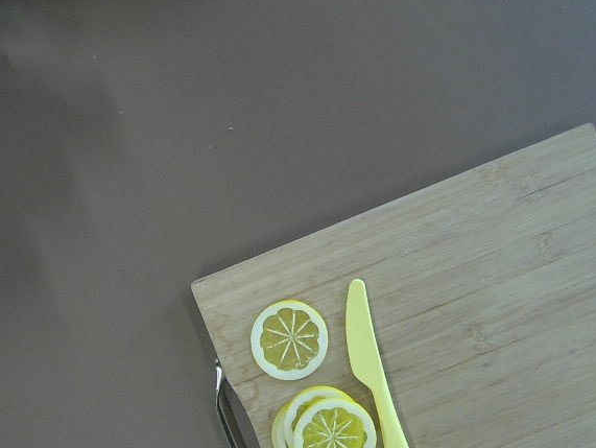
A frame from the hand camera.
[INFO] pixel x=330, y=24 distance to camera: 39.2 cm
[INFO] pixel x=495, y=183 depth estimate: 37.0 cm
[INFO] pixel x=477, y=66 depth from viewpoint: 38.8 cm
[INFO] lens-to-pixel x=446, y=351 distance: 36.4 cm
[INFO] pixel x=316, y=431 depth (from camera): 34.7 cm
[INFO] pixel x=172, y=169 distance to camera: 38.8 cm
